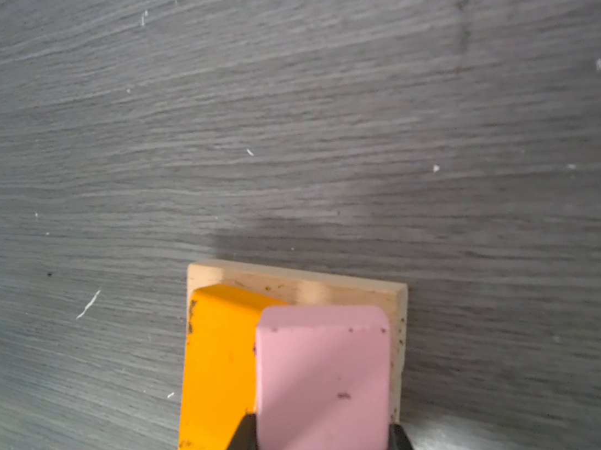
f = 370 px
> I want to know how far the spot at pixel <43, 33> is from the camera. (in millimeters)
Maybe 191 millimeters.
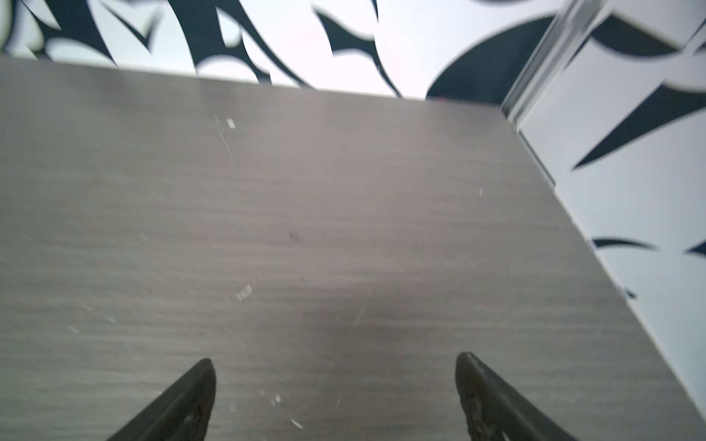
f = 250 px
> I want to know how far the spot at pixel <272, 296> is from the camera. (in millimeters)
Maybe 193 millimeters.
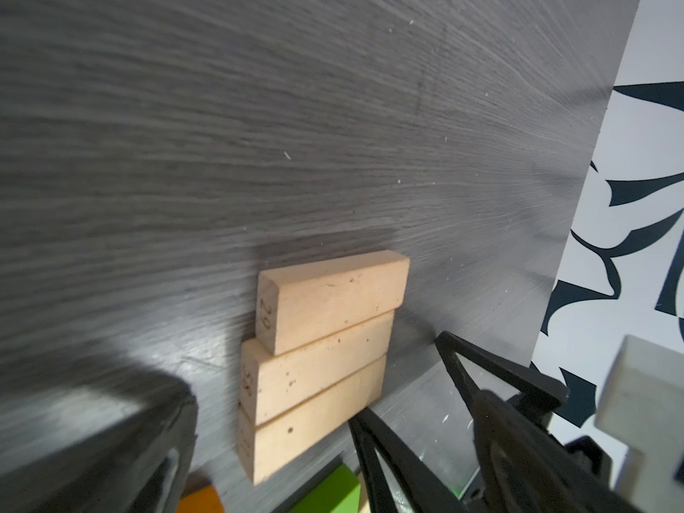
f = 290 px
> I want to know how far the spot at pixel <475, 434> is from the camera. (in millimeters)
Maybe 104 millimeters.
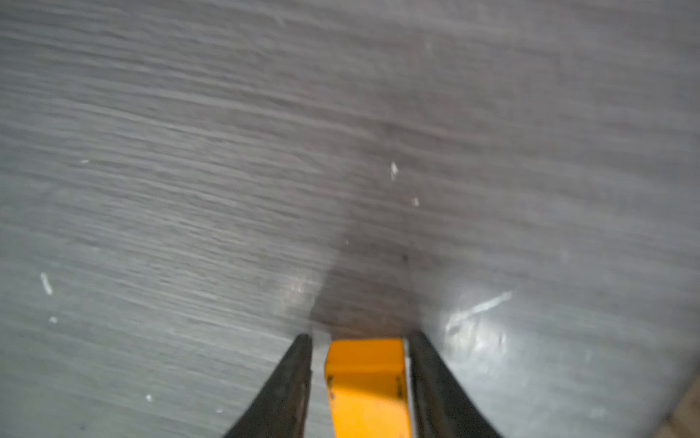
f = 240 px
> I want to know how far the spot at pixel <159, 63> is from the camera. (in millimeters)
Maybe 82 millimeters.
